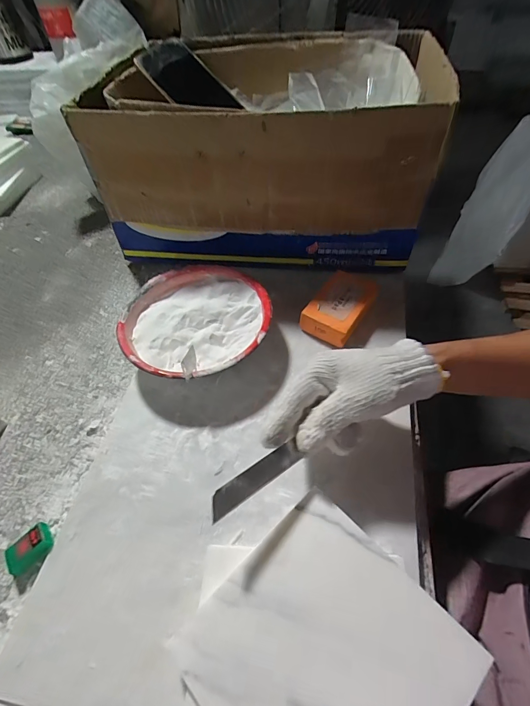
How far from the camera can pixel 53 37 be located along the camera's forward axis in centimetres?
87.1

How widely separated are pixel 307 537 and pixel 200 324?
25.3cm

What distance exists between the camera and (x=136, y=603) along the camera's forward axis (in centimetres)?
28.6

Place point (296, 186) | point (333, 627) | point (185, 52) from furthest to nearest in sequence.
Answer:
point (185, 52) → point (296, 186) → point (333, 627)

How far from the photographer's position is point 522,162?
3.926 feet

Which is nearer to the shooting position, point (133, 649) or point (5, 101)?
point (133, 649)

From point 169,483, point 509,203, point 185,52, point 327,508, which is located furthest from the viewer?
point 509,203

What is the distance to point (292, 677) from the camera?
0.232 m

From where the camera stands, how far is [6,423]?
0.404 metres

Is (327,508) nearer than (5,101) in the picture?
Yes

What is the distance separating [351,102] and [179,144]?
27.5 cm

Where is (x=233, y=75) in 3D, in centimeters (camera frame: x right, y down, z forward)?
(-5.0, -44.3, 57.9)

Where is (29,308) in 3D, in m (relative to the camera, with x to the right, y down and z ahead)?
(-0.336, -0.063, 0.518)

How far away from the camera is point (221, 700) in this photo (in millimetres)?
228

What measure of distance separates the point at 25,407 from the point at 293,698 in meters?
0.380

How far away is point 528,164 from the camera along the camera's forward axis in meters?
1.196

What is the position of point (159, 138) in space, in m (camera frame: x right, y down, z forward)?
(-0.112, -0.229, 0.387)

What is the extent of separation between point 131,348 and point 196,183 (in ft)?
0.675

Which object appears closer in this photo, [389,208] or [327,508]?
[327,508]

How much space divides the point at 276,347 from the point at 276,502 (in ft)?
0.579

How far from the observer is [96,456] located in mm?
363

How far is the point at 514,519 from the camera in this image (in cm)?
34.8

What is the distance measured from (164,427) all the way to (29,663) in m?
0.199
